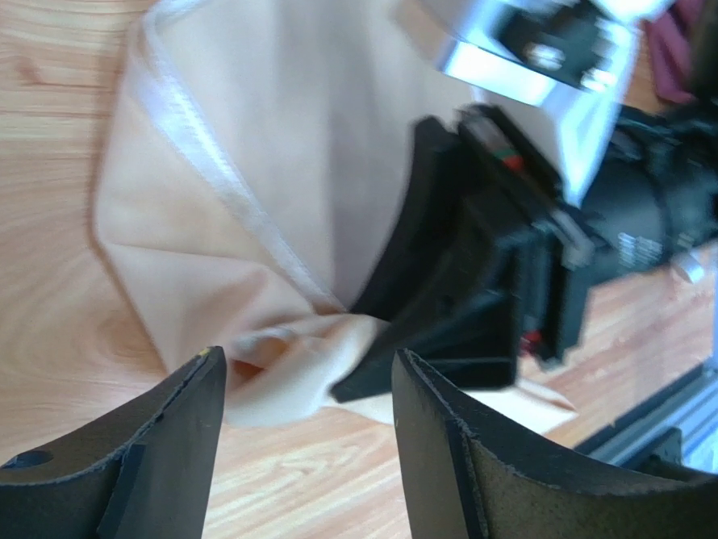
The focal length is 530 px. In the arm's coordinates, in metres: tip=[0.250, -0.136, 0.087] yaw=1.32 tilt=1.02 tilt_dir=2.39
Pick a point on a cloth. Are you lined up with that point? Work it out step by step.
Cloth: at (280, 89)
Going straight down, the gripper lands at: (188, 335)
Gap right in the image ≈ 0.042 m
Gap up in the image ≈ 0.107 m
Image right, in the arm's axes = (cos(yaw), sin(yaw)) = (cos(1.32), sin(1.32)) = (0.248, 0.969)
Image up, in the arm's axes = (-sin(yaw), cos(yaw)) = (-0.969, 0.248)
Move = gap right × image right + gap up × image up = 0.042 × (0.248, 0.969) + 0.107 × (-0.969, 0.248) = (-0.093, 0.067) m
Target = tip + move = (0.250, -0.136) + (-0.093, 0.067) = (0.157, -0.069) m
Distance to move = √((-0.093)² + 0.067²) = 0.115 m
Lined up (within 0.02 m)? 0.115 ≥ 0.02, so no
